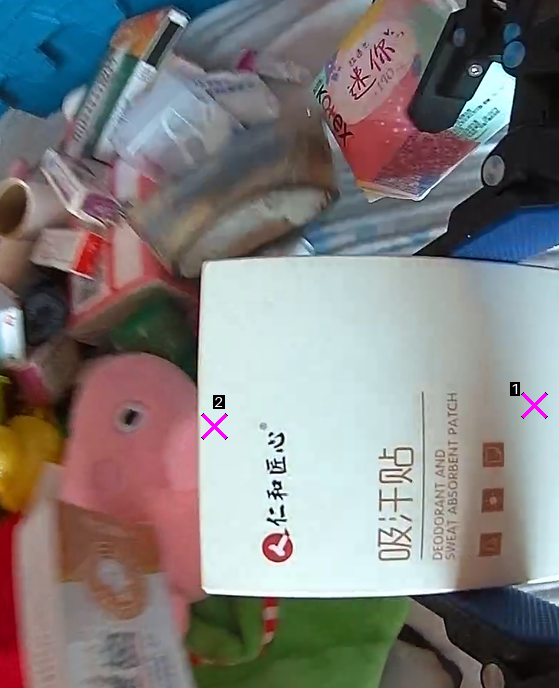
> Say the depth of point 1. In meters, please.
I'd estimate 0.084 meters.
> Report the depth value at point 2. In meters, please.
Close to 0.091 meters.
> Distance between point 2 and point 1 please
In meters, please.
Around 0.069 meters, point to point.
